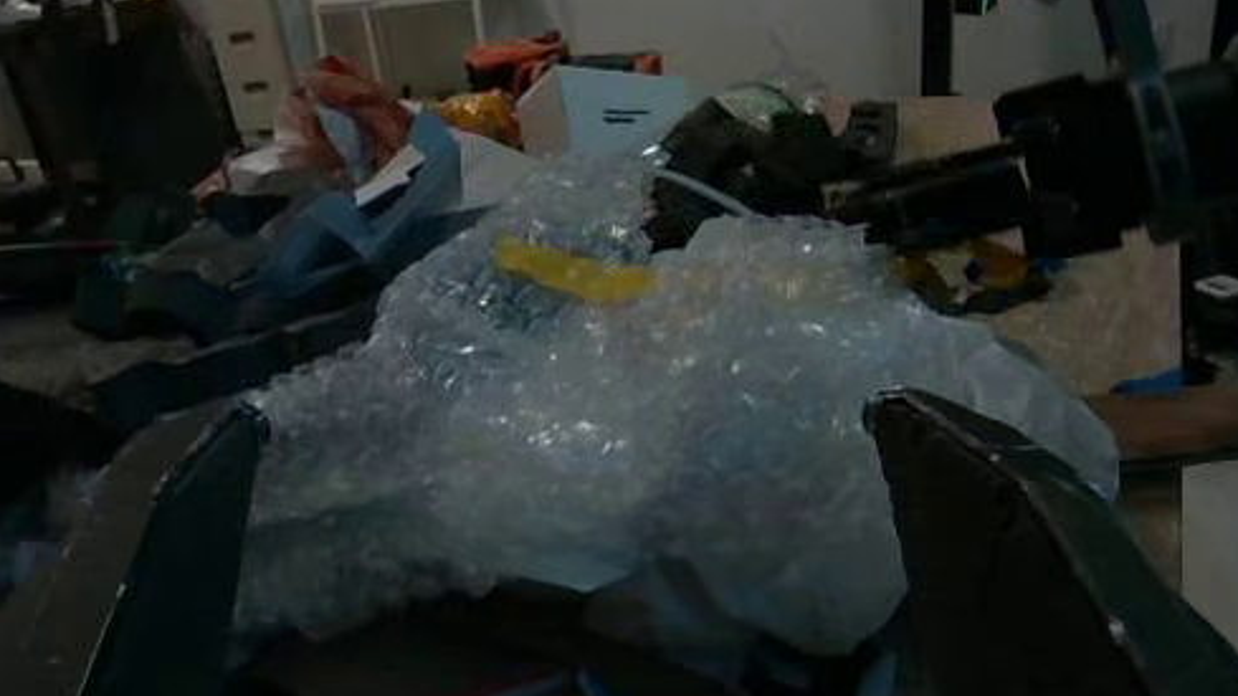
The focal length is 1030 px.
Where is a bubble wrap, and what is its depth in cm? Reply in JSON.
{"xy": [517, 431], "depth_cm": 25.7}
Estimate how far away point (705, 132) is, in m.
0.481
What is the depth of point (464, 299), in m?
0.278
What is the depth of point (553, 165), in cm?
33.4
